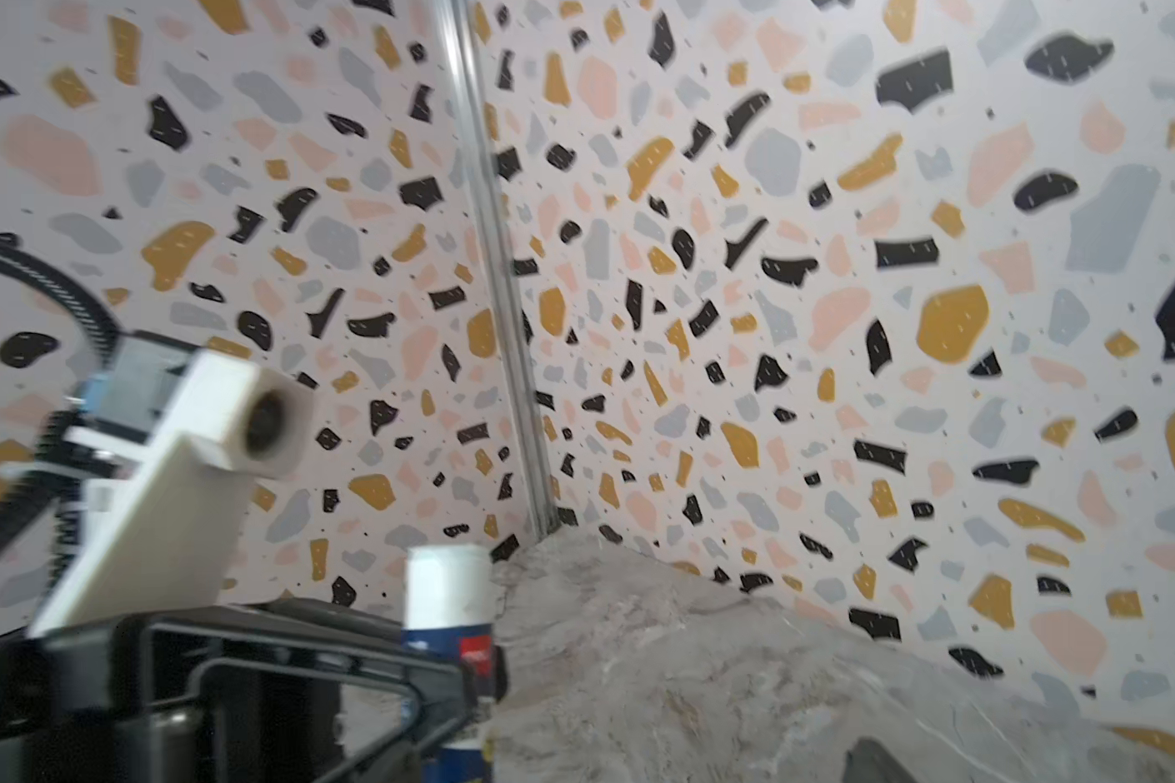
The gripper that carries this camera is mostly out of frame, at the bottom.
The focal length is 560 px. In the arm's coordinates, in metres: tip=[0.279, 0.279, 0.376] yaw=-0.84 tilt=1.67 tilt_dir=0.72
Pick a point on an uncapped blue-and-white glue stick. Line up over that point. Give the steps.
Uncapped blue-and-white glue stick: pixel (449, 648)
Where the gripper would land: below the picture
Error right in the picture ~ -0.051 m
Error up in the picture ~ 0.054 m
Picture right, in the arm's axes = (cos(yaw), sin(yaw)) = (cos(-0.84), sin(-0.84)) = (0.667, -0.745)
Picture up, in the arm's axes = (-sin(yaw), cos(yaw)) = (0.745, 0.667)
Move = error right * picture right + error up * picture up = -0.051 * (0.667, -0.745) + 0.054 * (0.745, 0.667) = (0.006, 0.074) m
Goal = tip + move = (0.279, 0.279) + (0.006, 0.074) = (0.285, 0.353) m
Length of the move = sqrt(0.006**2 + 0.074**2) = 0.074 m
Lined up already (within 0.02 m)? 0.074 >= 0.02, so no
